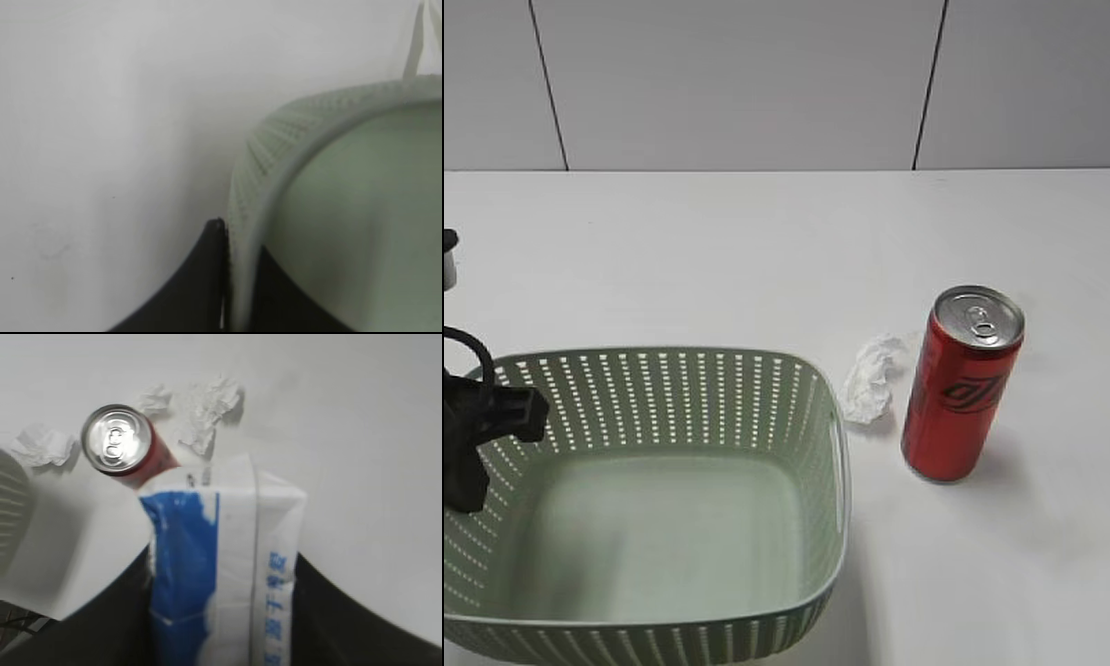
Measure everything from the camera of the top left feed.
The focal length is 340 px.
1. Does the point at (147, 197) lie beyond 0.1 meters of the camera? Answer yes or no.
Yes
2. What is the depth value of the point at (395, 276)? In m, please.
0.19 meters
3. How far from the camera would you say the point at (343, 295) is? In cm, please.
18 centimeters
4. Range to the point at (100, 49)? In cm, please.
18 centimeters
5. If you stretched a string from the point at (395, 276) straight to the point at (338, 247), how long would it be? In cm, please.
4 centimeters
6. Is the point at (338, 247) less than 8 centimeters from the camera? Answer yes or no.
No
